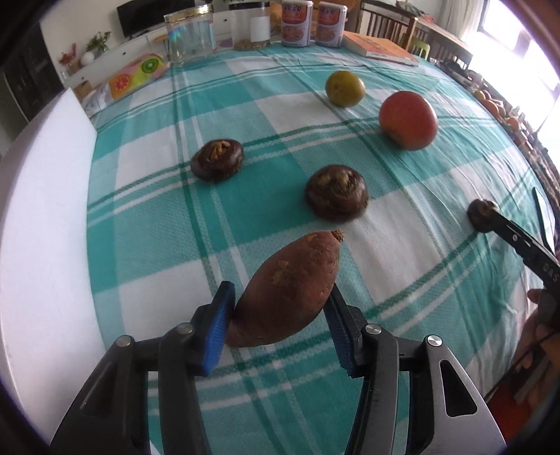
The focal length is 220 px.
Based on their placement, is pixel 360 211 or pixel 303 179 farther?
pixel 303 179

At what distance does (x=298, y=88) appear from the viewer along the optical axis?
0.246 m

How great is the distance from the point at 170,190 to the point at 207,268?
3.22 inches

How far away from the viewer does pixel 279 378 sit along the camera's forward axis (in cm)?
11.4

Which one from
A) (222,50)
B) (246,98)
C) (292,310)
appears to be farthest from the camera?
(222,50)

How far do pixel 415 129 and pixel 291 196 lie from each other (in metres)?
0.144

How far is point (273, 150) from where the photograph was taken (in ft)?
0.624

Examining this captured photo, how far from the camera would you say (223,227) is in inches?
6.16

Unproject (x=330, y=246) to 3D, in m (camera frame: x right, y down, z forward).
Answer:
(0.025, 0.007, 0.098)

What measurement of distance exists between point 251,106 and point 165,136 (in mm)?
107

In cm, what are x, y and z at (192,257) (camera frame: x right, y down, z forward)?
(-6.1, 1.8, 14.6)

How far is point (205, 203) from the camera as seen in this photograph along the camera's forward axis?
0.543 feet

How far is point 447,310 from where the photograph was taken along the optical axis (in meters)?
0.127

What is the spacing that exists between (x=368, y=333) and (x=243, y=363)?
8.6 centimetres

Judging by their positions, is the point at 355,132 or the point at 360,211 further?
the point at 355,132

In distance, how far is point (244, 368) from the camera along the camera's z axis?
0.382 feet

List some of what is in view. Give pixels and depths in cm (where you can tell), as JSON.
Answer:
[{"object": "brown sweet potato", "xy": [287, 294], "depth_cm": 9.3}, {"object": "teal checked cloth", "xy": [147, 224], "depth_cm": 15.7}, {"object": "orange book", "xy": [378, 46]}, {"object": "red apple", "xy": [408, 119], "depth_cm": 16.0}, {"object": "green-yellow fruit", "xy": [345, 88], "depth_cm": 20.0}, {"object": "white foam board", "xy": [38, 217]}]

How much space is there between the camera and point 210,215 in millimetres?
161
